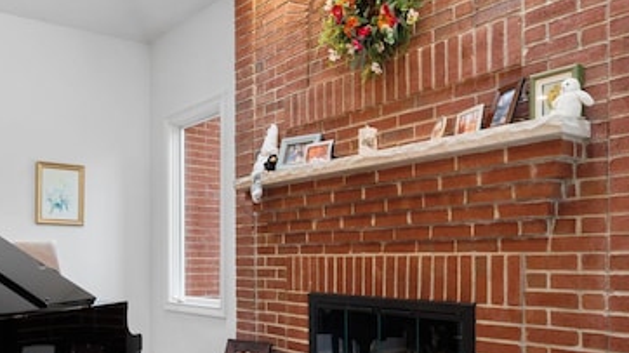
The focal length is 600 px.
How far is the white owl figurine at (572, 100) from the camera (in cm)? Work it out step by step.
Edge pixels: (552, 102), (594, 102)
Actual size ~ 13.9 cm
Size in pixels = 594 - 552 = 42 px
Depth = focal length * actual size / size in pixels = 600 * 13.9 / 42 = 198.6 cm
